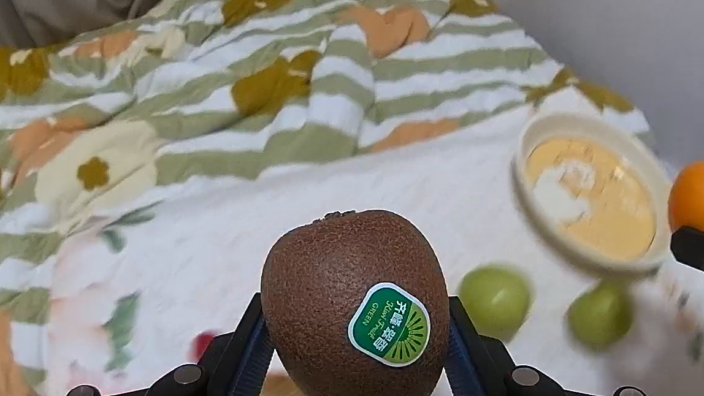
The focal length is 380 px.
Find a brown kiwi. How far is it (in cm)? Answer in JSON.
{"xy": [321, 270], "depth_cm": 9.0}
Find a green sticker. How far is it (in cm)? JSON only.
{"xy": [389, 328], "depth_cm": 8.4}
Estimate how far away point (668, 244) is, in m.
0.268
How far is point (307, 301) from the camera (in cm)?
8.7
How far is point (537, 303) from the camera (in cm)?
27.3
